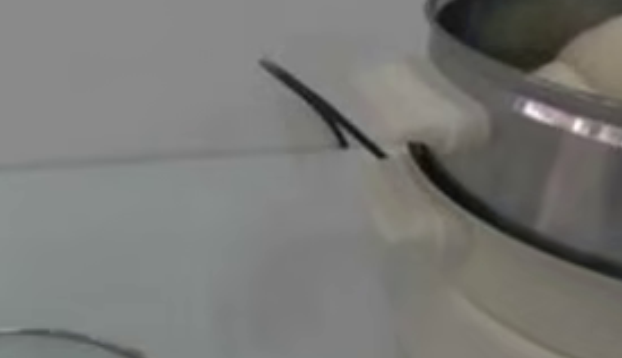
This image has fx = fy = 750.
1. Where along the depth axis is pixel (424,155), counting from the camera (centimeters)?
Roughly 42.9 centimeters from the viewpoint.
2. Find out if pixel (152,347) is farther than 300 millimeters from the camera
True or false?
true
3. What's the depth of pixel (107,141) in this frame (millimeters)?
Looks like 701 millimeters.
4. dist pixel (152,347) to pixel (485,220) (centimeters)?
~24.4 centimeters
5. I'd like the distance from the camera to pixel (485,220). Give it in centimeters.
I'd estimate 37.8 centimeters.
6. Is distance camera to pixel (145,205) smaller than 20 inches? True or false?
false
